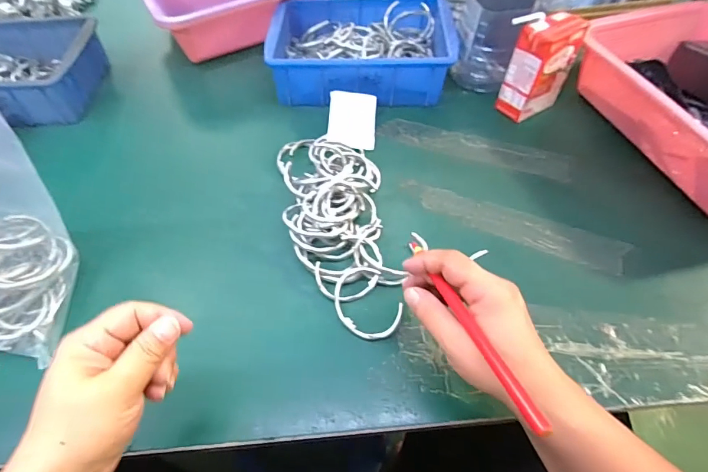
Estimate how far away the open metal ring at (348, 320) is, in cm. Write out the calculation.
Endpoints: (333, 296), (396, 328)
Real size ≈ 6.5 cm
Size in pixels = √((396 − 333)² + (328 − 296)²) = 71 px
Focal length ≈ 390 px
Distance = focal length × real size ÷ size in pixels = 390 × 6.5 ÷ 71 = 35.7 cm
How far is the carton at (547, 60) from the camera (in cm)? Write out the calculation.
Endpoints: (565, 12), (513, 121)
Real size ≈ 14.7 cm
Size in pixels = √((565 − 513)² + (121 − 12)²) = 121 px
Distance = focal length × real size ÷ size in pixels = 390 × 14.7 ÷ 121 = 47.4 cm
